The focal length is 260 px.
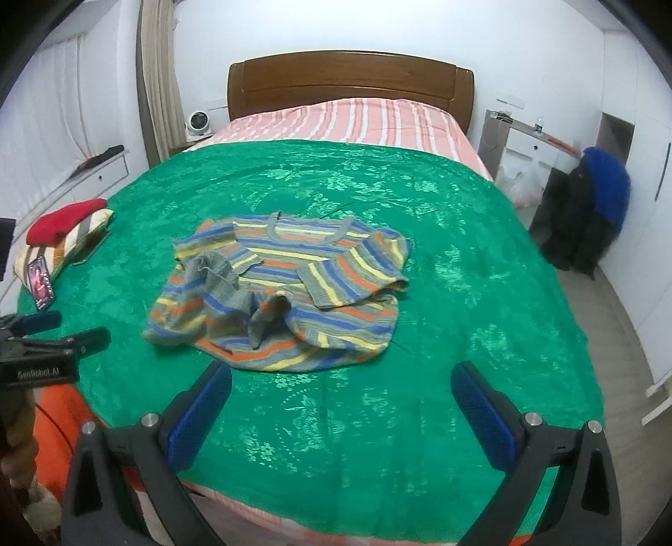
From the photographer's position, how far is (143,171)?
5.584 ft

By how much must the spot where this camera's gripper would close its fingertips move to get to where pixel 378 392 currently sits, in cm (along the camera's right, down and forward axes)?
(4.4, 8.1, 14.6)

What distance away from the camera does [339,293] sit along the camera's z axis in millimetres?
377

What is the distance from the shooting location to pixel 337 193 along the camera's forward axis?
638mm

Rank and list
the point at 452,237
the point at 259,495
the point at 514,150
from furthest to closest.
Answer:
the point at 514,150 → the point at 452,237 → the point at 259,495

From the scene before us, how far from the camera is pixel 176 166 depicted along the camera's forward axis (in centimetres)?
90.4

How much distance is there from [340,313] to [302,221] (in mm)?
265

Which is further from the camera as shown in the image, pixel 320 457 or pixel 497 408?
pixel 320 457

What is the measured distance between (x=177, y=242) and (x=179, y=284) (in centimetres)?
8.1

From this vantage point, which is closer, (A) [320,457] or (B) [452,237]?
(A) [320,457]

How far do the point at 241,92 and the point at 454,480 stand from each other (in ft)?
7.682

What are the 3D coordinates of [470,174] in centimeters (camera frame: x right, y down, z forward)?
(53.4, -46.7, 87.6)

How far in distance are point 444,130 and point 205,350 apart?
159.7 centimetres

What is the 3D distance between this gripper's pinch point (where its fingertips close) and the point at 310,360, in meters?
0.176

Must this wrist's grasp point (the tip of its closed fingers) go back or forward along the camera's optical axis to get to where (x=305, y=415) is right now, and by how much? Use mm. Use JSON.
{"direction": "forward", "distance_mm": 126}

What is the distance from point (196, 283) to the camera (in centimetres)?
29.9

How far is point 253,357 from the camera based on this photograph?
293mm

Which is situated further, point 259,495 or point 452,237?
point 452,237

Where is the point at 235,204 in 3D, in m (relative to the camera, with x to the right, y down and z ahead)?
(-0.263, -0.216, 0.595)

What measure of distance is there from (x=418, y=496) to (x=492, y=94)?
2273 mm

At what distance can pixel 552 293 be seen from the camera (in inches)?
16.18

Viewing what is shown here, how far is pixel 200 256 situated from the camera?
30.6cm

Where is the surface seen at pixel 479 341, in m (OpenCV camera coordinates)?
(0.200, 0.075, 0.326)

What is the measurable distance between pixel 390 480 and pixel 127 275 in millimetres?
571

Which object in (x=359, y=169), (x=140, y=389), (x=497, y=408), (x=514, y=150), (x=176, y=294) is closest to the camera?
(x=497, y=408)

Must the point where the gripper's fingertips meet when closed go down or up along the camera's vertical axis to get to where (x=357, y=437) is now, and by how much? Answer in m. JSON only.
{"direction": "down", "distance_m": 0.119}

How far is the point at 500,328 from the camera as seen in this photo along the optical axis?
340mm
